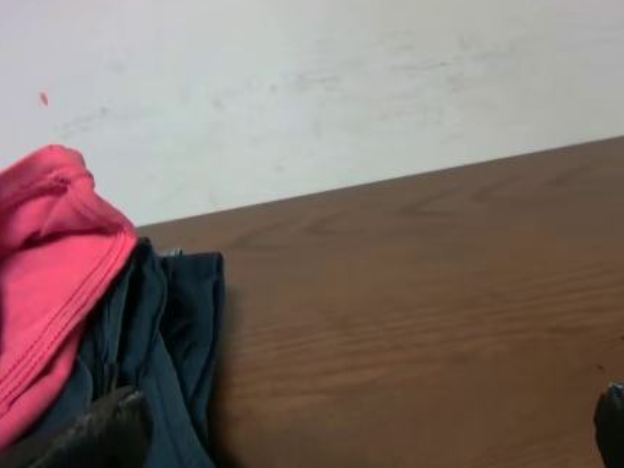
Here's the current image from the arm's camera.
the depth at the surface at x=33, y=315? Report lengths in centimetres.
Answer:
About 25.5 cm
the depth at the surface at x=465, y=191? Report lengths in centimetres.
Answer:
About 55.3 cm
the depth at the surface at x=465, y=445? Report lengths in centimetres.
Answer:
About 26.2 cm
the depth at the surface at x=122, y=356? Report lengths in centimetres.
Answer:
About 26.8 cm
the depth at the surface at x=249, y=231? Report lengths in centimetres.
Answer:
About 54.7 cm
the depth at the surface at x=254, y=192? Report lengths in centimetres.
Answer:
About 60.6 cm
